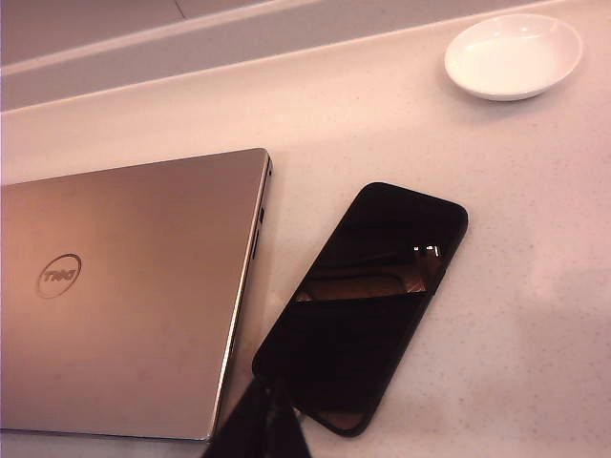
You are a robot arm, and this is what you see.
What is the longest dimension of the phone near column 336, row 343? -> Roughly 16.5 cm at its longest.
What's the distance from my viewpoint to the phone near column 336, row 343? -> Roughly 26.4 cm.
How far is the phone near column 336, row 343 from the small white dish near column 508, row 57? -> roughly 28.2 cm
